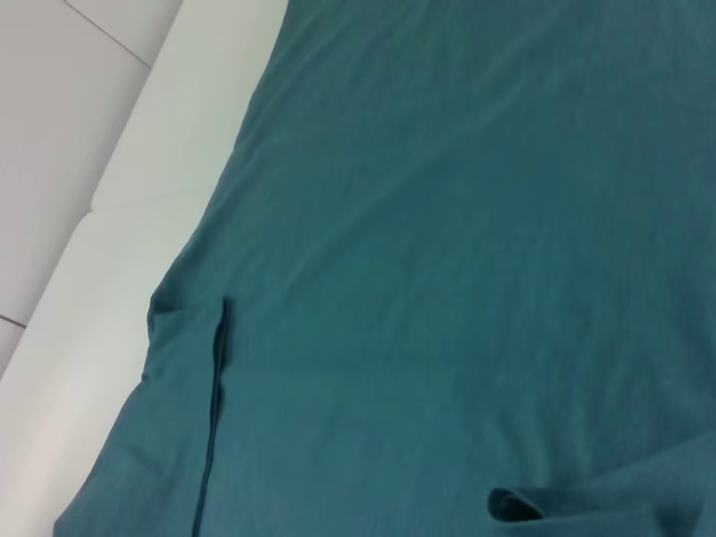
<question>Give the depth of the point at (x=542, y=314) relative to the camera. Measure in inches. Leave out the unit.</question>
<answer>13.7</answer>
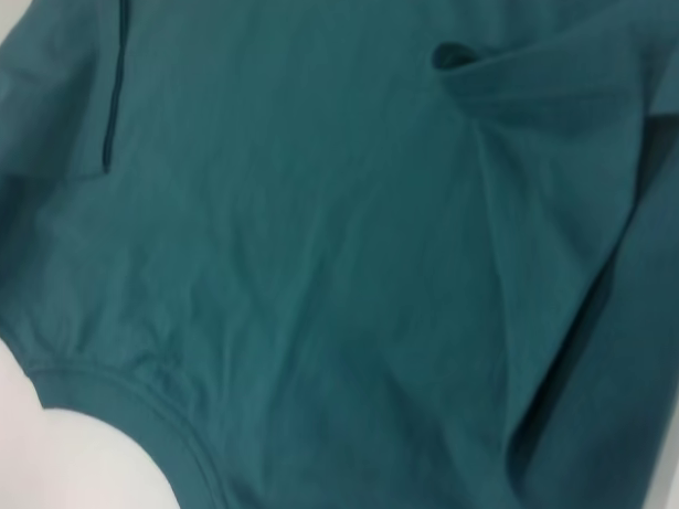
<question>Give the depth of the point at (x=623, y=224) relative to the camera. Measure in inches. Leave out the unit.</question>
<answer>8.9</answer>
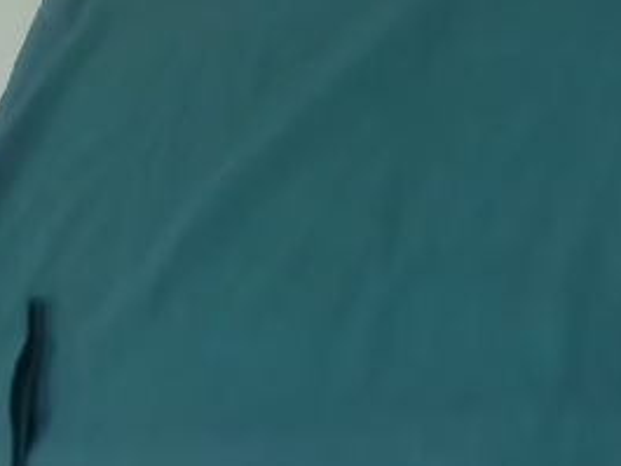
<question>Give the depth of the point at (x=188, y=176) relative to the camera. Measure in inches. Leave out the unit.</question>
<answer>20.9</answer>
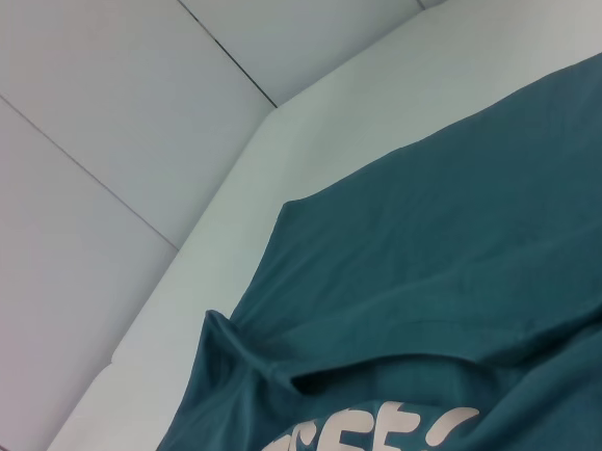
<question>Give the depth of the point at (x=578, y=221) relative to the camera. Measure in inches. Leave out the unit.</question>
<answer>15.7</answer>
